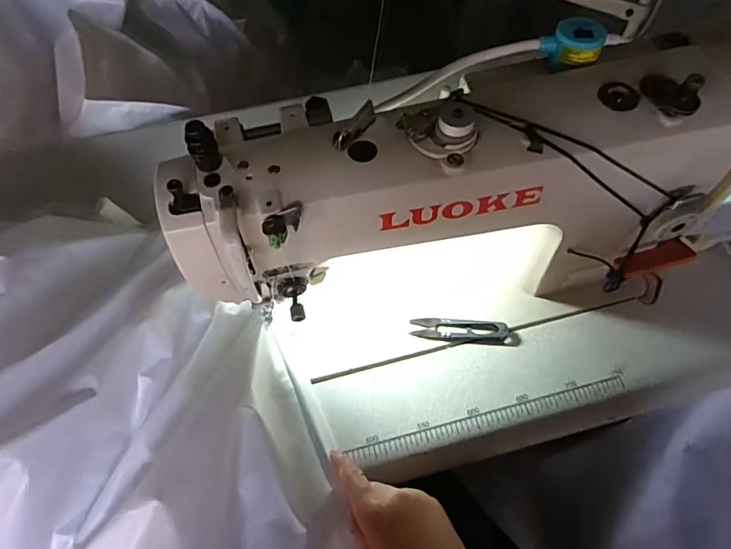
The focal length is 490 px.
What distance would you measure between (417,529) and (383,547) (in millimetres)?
29

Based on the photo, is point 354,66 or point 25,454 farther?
point 354,66

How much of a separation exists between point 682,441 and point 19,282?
0.783 m

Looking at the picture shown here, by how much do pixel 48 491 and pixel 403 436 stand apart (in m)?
0.303

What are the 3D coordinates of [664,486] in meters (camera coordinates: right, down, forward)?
(0.398, 0.281, 0.655)

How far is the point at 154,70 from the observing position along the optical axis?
0.872 m

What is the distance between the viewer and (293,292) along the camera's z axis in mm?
409

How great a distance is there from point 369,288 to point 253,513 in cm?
25.6

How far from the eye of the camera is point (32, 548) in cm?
41.0

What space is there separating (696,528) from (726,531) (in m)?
0.031

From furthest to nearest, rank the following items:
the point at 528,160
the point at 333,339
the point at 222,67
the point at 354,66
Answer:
the point at 354,66 → the point at 222,67 → the point at 333,339 → the point at 528,160

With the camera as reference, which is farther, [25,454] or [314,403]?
[314,403]

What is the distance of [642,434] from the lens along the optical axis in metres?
0.671

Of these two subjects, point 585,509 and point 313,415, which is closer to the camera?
point 313,415

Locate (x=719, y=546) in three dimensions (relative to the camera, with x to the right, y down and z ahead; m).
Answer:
(0.439, 0.338, 0.611)

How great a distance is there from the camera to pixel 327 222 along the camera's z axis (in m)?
0.354

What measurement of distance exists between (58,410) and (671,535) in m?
0.724

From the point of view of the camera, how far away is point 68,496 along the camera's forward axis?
41.6cm

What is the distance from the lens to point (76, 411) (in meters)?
0.391

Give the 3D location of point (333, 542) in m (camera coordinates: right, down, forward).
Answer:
(-0.028, 0.231, 0.425)

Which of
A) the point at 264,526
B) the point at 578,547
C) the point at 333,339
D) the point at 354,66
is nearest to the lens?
the point at 264,526

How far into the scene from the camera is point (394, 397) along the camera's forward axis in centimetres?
48.7

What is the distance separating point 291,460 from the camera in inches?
17.49
